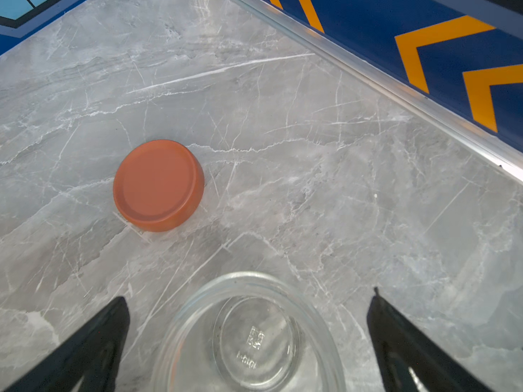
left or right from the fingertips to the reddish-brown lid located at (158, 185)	Left.
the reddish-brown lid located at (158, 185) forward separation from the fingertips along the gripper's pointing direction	0.133 m.
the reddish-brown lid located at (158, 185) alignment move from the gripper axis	Left 0.085 m, down 0.023 m.
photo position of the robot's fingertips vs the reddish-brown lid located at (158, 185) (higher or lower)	Lower.
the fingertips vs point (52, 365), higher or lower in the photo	Higher.
